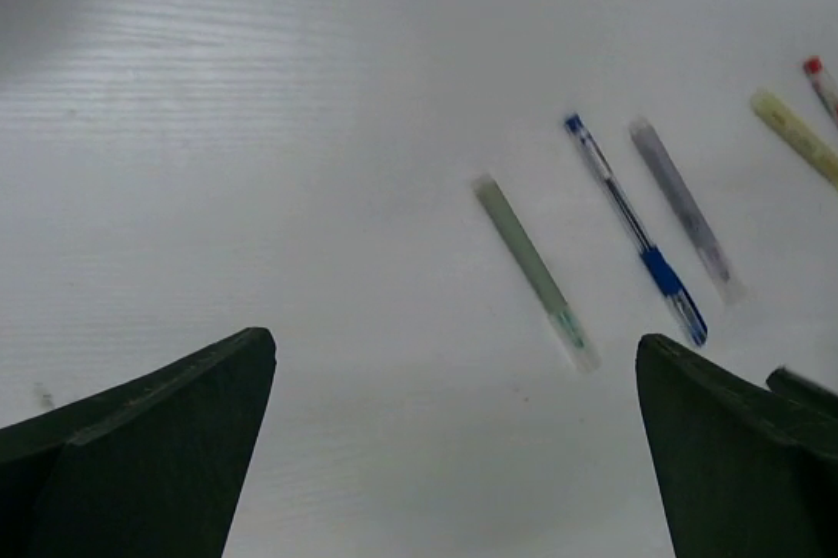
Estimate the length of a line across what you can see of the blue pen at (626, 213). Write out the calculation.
Real size ≈ 14.7 cm
Opposite edges: (568, 119), (705, 342)
Size in pixels = √((705 - 568)² + (342 - 119)²) = 262 px
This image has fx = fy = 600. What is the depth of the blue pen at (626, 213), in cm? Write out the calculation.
Distance from the camera = focal length · real size / size in pixels = 600 · 14.7 / 262 = 33.7 cm
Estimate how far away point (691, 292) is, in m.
0.34
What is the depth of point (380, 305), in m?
0.29
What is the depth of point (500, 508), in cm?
31.9
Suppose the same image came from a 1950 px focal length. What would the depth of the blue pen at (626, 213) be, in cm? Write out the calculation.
Distance from the camera = focal length · real size / size in pixels = 1950 · 14.7 / 262 = 109.4 cm
